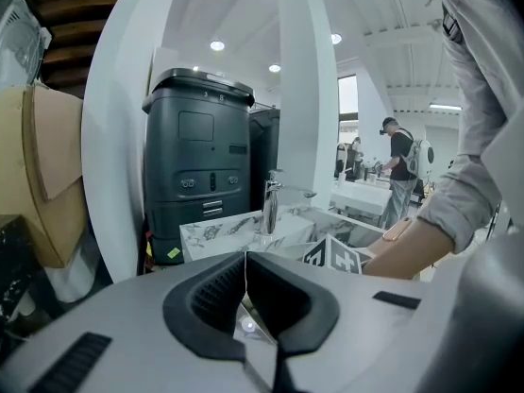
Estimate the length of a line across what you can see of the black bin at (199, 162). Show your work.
Real size ≈ 54.7 cm
Edge pixels: (143, 167), (250, 167)
Size in pixels = 250 - 143 = 107 px
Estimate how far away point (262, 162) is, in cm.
111.5
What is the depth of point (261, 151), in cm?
110.8
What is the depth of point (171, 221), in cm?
60.4
